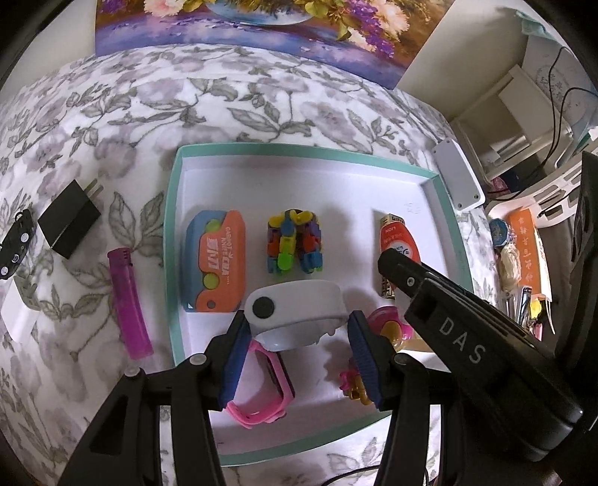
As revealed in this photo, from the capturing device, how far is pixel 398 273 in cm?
12.2

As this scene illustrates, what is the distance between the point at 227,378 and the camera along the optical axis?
7.2 cm

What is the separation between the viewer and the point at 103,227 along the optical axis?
136mm

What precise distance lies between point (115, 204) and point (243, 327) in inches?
6.08

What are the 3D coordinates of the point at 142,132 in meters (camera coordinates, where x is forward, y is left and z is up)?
(0.162, 0.153, 0.123)

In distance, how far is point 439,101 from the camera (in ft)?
1.280

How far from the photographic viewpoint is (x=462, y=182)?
26.4 cm

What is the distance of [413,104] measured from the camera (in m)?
0.346

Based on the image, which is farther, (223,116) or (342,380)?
(223,116)

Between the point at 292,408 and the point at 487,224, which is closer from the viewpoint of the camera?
the point at 292,408

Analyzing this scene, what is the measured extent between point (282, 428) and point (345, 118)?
0.335m

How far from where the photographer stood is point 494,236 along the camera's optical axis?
1.037ft

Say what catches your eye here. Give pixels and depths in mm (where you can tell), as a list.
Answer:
- purple lighter [129,303]: 125 mm
- black button [263,307]: 95 mm
- black charger plug [71,221]
- multicoloured block toy [293,241]: 145 mm
- teal-rimmed white tray [307,150]: 181 mm
- pink watch [267,393]: 144 mm

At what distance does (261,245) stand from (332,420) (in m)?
0.155

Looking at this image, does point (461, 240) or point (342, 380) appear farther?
point (461, 240)

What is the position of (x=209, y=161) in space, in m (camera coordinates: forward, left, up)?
(0.167, 0.072, 0.078)

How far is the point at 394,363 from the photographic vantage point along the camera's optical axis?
0.233ft

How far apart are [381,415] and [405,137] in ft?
1.122
